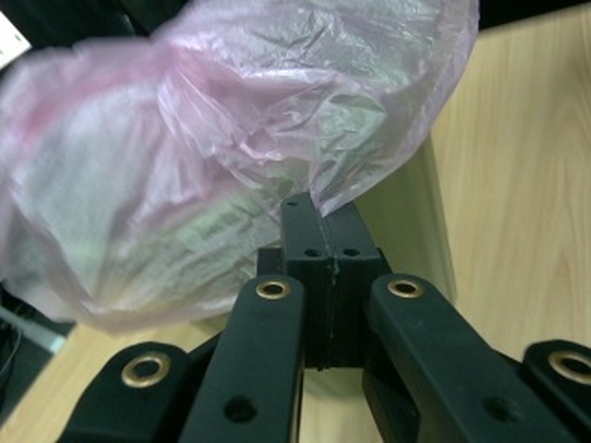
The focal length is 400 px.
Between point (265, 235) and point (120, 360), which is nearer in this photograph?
point (120, 360)

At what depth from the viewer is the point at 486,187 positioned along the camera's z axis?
34.5 cm

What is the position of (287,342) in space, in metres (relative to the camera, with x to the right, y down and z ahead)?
(-0.001, 0.019, 0.062)

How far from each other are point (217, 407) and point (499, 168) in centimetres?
36.3

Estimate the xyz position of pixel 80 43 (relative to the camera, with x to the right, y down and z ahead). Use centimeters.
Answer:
(-103.1, -85.3, 187.3)

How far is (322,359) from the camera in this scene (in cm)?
8.8

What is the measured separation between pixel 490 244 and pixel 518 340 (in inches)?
3.11

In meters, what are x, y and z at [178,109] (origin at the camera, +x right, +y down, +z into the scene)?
(-0.042, -0.040, 0.143)

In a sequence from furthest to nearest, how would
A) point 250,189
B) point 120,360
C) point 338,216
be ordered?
point 250,189 → point 338,216 → point 120,360

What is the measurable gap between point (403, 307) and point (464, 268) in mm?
253

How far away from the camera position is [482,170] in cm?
36.0

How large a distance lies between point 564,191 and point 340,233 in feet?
0.956

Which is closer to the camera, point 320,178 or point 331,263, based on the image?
point 331,263

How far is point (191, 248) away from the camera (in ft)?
0.451

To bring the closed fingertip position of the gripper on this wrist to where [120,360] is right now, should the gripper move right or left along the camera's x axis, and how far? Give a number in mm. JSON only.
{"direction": "left", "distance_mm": 32}

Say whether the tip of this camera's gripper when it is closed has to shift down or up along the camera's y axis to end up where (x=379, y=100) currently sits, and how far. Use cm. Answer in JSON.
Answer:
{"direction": "up", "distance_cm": 4.4}

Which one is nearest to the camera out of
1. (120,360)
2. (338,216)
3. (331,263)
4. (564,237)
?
(120,360)

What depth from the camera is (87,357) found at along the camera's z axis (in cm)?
42.3

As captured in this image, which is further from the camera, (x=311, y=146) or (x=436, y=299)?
(x=311, y=146)

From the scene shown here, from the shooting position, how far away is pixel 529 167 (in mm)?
341

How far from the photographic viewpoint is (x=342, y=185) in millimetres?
123

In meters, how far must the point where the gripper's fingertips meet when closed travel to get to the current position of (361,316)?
0.032

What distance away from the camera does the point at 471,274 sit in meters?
0.294

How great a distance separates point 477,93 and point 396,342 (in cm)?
44.3

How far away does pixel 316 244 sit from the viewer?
0.090 m

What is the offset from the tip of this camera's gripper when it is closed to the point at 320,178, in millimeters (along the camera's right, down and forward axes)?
(2, -21, 9)

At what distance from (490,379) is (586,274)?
261mm
